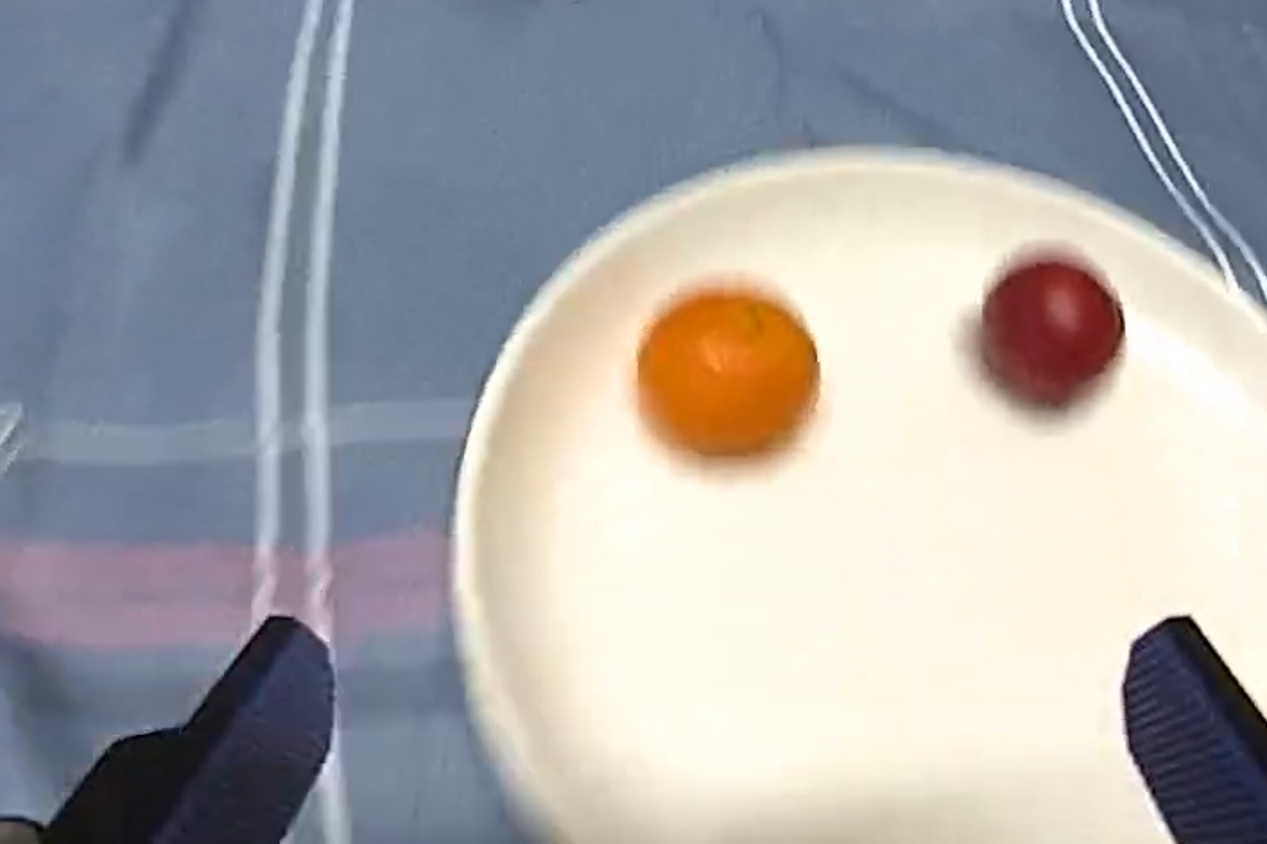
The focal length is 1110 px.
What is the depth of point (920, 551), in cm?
27.2
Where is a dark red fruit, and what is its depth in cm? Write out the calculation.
Location: (1052, 327)
Edge pixels: (995, 279), (1099, 383)
Span in the image = √((1099 - 995)² + (383 - 279)²) = 147 px
True span ≈ 4.0 cm
Distance = focal length · true span / span in the image = 1110 · 4.0 / 147 = 30.2 cm
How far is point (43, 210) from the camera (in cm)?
29.2
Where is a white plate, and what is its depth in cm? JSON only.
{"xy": [905, 766], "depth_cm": 23.5}
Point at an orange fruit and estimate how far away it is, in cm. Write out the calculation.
Location: (730, 371)
Edge pixels: (635, 391), (817, 361)
Span in the image = √((817 - 635)² + (391 - 361)²) = 184 px
True span ≈ 4.5 cm
Distance = focal length · true span / span in the image = 1110 · 4.5 / 184 = 27.1 cm
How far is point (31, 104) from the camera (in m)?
0.320
